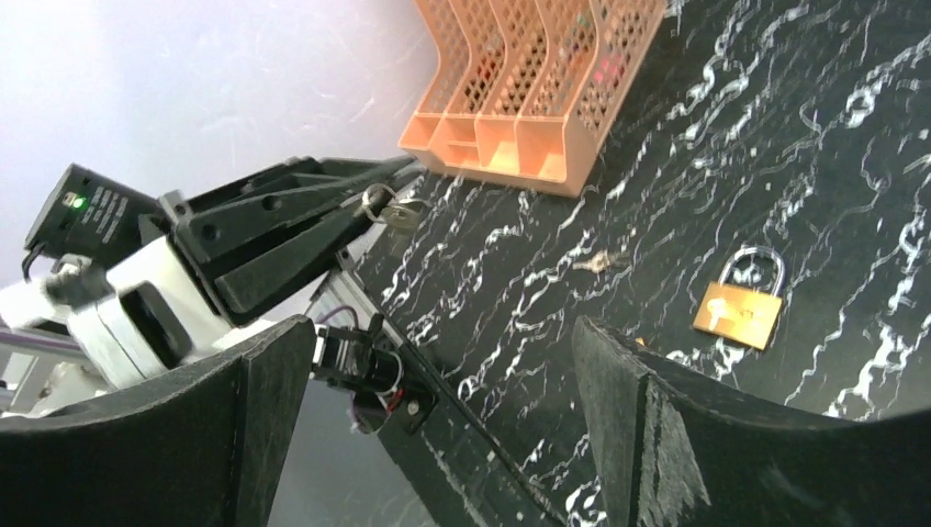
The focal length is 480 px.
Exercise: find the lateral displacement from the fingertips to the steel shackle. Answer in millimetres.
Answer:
My estimate is 299 mm right.
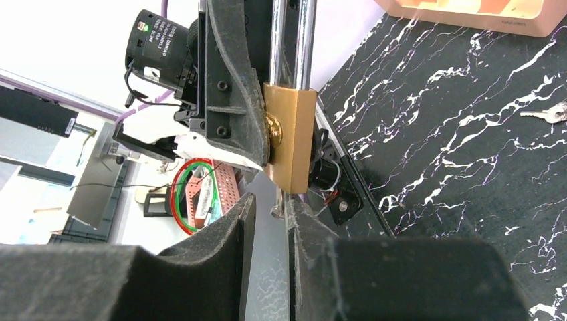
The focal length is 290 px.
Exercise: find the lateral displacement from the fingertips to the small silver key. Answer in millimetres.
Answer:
My estimate is 319 mm right.
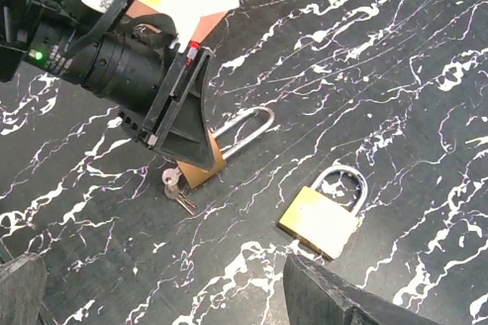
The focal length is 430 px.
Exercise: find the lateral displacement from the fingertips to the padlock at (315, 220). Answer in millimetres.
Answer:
My estimate is 145 mm right.
